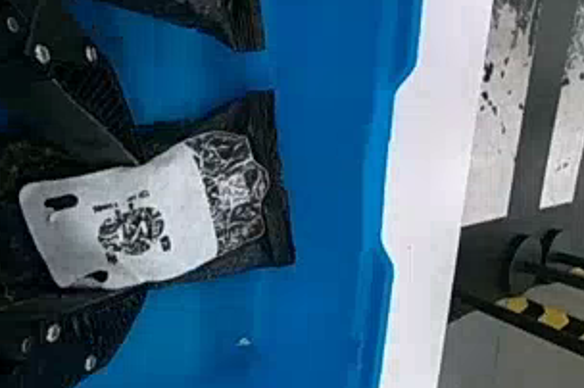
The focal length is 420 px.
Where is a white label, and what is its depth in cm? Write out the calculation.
Location: (118, 219)
Edge pixels: (40, 247), (209, 202)
Size in pixels = sqrt((209 - 40)^2 + (247 - 202)^2) = 175 px
Physical size: about 6.7 cm
Distance from the camera = focal length * physical size / size in pixels = 420 * 6.7 / 175 = 16.1 cm
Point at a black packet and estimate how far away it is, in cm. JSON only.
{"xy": [206, 2], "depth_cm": 16.0}
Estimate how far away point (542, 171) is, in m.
2.073
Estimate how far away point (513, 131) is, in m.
1.831
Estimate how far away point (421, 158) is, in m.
0.306
